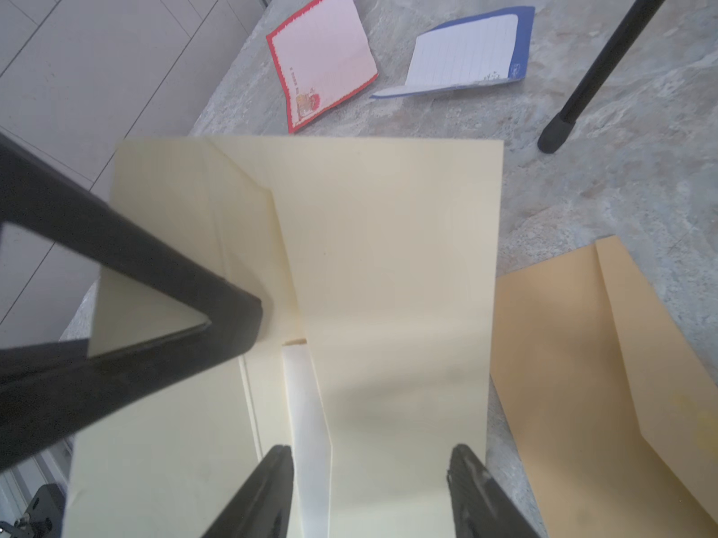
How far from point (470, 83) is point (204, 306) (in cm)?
32.7

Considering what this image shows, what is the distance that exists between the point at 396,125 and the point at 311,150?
0.885 ft

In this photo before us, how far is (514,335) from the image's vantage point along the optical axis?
0.211m

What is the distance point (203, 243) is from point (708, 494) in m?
0.260

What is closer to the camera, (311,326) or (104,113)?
(311,326)

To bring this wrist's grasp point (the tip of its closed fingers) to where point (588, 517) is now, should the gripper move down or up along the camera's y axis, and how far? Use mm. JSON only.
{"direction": "down", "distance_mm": 75}

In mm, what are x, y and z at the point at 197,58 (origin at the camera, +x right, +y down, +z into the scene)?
(-274, -332, 538)

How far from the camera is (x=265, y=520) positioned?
69mm

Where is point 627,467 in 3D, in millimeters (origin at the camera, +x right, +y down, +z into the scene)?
(153, 105, 161)

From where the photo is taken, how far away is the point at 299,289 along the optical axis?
0.325ft

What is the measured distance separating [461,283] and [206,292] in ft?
0.268

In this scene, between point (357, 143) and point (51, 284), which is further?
point (51, 284)

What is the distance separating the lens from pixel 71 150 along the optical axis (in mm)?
447

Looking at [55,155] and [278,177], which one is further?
[55,155]

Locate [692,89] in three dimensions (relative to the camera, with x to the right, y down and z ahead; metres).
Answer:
(0.251, -0.126, 0.228)

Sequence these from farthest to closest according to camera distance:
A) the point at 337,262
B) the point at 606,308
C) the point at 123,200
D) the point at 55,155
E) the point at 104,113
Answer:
the point at 104,113 > the point at 55,155 > the point at 606,308 > the point at 337,262 > the point at 123,200

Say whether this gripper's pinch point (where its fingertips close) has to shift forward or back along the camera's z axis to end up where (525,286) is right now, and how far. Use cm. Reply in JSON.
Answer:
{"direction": "forward", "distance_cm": 12.8}

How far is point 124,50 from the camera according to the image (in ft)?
1.529

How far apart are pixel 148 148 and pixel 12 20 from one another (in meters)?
0.528

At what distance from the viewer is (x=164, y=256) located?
74 mm

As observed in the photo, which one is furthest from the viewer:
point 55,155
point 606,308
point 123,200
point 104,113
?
point 104,113

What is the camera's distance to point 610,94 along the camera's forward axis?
252 mm

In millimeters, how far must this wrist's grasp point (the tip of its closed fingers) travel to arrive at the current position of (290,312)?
50

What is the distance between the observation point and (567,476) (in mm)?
170

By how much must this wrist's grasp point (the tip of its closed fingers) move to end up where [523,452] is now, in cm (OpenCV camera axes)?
(10.1, 5.3, 9.0)

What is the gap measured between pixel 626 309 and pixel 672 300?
0.083 ft

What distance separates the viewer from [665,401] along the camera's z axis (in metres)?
0.166
